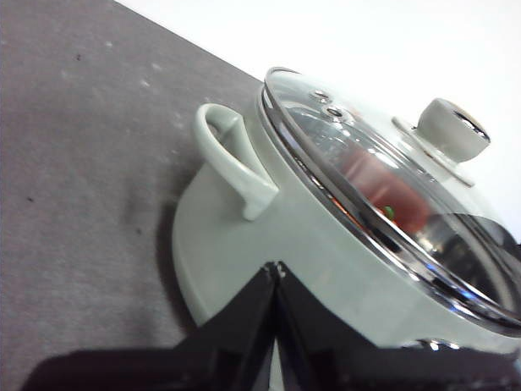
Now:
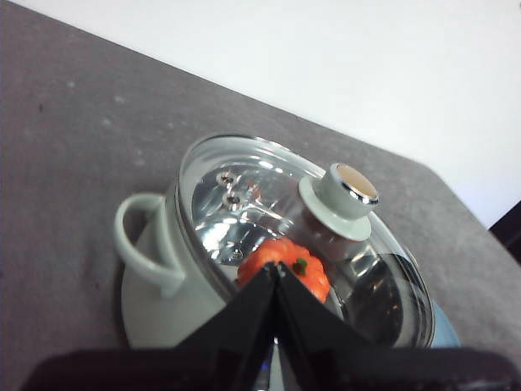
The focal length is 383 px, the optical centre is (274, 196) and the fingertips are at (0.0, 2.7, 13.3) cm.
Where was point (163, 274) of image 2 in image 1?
[253, 180]
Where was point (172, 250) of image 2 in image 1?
[259, 161]
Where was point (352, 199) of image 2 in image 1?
[466, 128]
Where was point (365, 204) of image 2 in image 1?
[481, 136]
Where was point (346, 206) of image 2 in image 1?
[456, 137]
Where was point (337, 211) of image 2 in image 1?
[441, 145]
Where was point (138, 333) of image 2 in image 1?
[199, 271]
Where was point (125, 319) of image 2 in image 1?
[179, 259]
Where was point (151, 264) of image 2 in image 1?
[241, 166]
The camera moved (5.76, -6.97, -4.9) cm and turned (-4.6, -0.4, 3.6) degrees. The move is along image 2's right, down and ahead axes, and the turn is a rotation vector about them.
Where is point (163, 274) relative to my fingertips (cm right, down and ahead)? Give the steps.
Match in image 1: (253, 180)
Lens distortion: small
Without the rotation = (253, 180) rotated by (4.6, 0.4, -3.6) degrees = (254, 150)
Shift in y = 150 - 274 = -124 px
Pixels from centre = 150 - 196 = -46 px
Depth = (focal length * move down - pixels from centre * move ahead) / shift = (383 * (-6.97) - (-46) * (-4.9)) / (-124) = (-2669.51 - 225.4) / (-124) = -2894.91 / (-124) = 23.3 cm
Right of the camera = (x - centre x) * depth / focal length = (163 - 274) * 23.3 / 383 = -6.8 cm
Down from the camera = (y - centre y) * depth / focal length = (274 - 196) * 23.3 / 383 = 4.7 cm
Offset = (right, down, depth) - fingertips = (-6.8, 4.7, 23.3) - (0.0, 2.7, 13.3) = (-6.8, 2.0, 10.0) cm
Would closing now pinch that exact spot? no
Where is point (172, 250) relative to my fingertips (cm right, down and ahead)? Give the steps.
Match in image 1: (259, 161)
Lens distortion: small
Without the rotation = (259, 161) rotated by (4.6, 0.4, -3.6) degrees = (258, 131)
Shift in y = 131 - 250 = -119 px
Pixels from centre = 131 - 196 = -65 px
Depth = (focal length * move down - pixels from centre * move ahead) / shift = (383 * (-6.97) - (-65) * (-4.9)) / (-119) = (-2669.51 - 318.5) / (-119) = -2988.01 / (-119) = 25.1 cm
Right of the camera = (x - centre x) * depth / focal length = (172 - 274) * 25.1 / 383 = -6.7 cm
Down from the camera = (y - centre y) * depth / focal length = (250 - 196) * 25.1 / 383 = 3.5 cm
Offset = (right, down, depth) - fingertips = (-6.7, 3.5, 25.1) - (0.0, 2.7, 13.3) = (-6.7, 0.8, 11.8) cm
Would closing now pinch that exact spot? no
